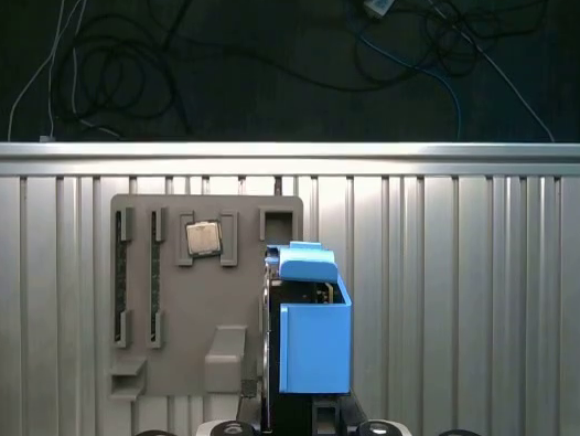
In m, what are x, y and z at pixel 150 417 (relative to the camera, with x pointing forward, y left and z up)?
(0.469, 0.154, -0.221)

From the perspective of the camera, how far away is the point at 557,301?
502 millimetres

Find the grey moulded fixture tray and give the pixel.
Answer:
[160,290]

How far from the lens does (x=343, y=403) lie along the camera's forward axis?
0.409 ft

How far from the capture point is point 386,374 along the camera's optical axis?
0.487m

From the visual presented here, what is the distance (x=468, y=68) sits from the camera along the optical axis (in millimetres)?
1372

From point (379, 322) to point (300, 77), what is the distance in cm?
101.8

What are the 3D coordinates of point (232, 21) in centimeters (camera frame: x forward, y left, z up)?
(133.6, 17.7, 59.9)

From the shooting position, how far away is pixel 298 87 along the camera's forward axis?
134.4cm

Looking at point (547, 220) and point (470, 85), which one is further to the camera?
point (470, 85)

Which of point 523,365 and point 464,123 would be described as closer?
point 523,365

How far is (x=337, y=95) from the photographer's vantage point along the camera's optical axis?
4.431 feet

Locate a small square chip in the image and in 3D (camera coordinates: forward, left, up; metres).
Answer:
[203, 240], at (0.457, 0.091, -0.023)

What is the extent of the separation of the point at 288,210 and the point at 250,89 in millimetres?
958

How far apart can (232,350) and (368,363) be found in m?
0.195

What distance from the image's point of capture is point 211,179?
0.479 meters

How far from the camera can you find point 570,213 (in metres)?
0.505

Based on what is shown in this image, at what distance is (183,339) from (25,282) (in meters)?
0.185
